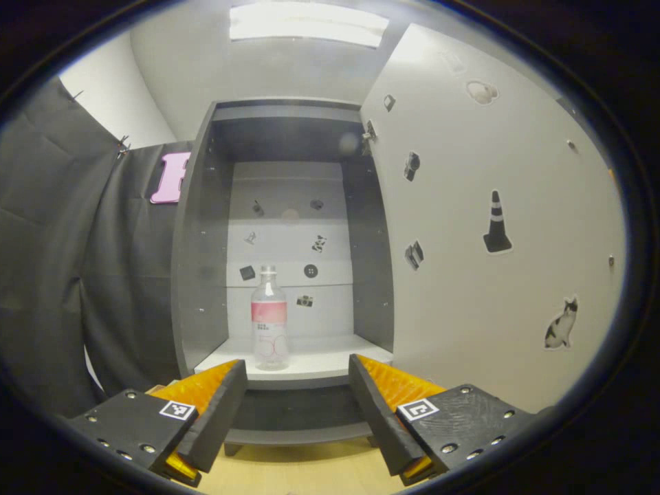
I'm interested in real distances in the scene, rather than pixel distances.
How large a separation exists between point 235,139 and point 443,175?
1.740 feet

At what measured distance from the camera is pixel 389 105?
0.32 m

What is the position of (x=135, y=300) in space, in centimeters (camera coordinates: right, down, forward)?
(-78.3, 24.9, 60.8)

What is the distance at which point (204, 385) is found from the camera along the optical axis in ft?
0.28

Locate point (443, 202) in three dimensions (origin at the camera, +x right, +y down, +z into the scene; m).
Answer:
(0.143, -0.062, 0.243)

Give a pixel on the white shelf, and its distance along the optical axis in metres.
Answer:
[333, 357], 0.397 metres

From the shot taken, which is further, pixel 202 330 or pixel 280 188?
pixel 280 188

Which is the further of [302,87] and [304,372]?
[302,87]

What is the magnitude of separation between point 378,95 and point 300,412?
2.709 ft

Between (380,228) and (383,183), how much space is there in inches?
4.35

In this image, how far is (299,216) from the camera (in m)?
0.67

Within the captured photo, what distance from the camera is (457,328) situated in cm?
21.3

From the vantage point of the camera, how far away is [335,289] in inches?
24.76

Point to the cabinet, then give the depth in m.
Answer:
(203, 240), 0.392 m

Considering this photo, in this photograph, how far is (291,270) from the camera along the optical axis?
0.62 meters

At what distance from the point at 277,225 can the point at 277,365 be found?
0.45 metres

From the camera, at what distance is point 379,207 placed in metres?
0.45

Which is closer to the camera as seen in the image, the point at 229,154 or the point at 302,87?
the point at 229,154

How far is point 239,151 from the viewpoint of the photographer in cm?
58.0
